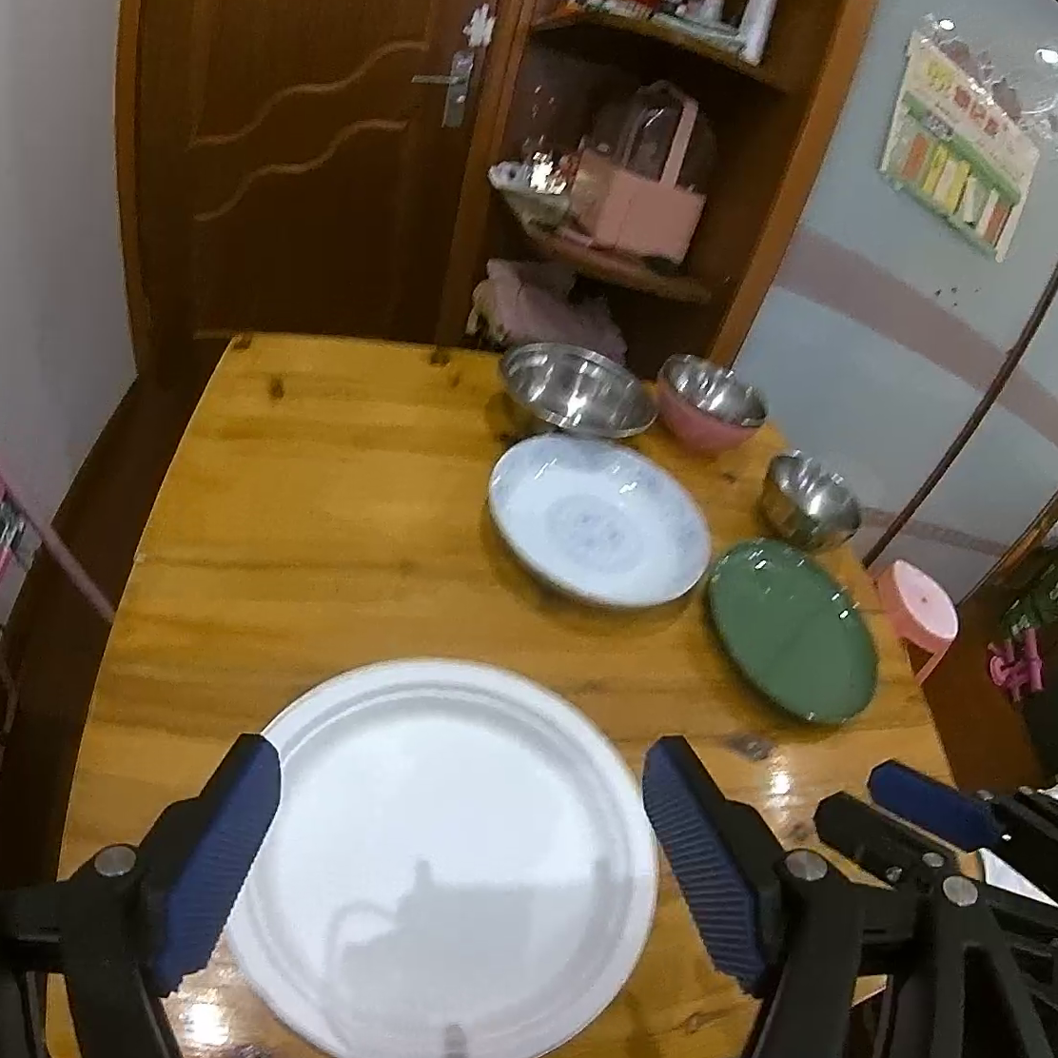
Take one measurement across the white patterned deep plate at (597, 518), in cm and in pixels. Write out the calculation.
Physical span: about 17.8 cm
Edges: (499, 459), (695, 585)
Apparent span = sqrt((695 - 499)^2 + (585 - 459)^2) = 233 px
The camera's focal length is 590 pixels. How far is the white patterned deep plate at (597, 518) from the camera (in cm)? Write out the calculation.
Depth = focal length * physical span / apparent span = 590 * 17.8 / 233 = 45.1 cm
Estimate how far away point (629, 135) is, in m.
0.711
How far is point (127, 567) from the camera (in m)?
1.145
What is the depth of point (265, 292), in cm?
133.6
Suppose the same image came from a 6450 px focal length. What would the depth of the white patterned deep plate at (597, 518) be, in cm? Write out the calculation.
Depth = focal length * physical span / apparent span = 6450 * 17.8 / 233 = 492.7 cm
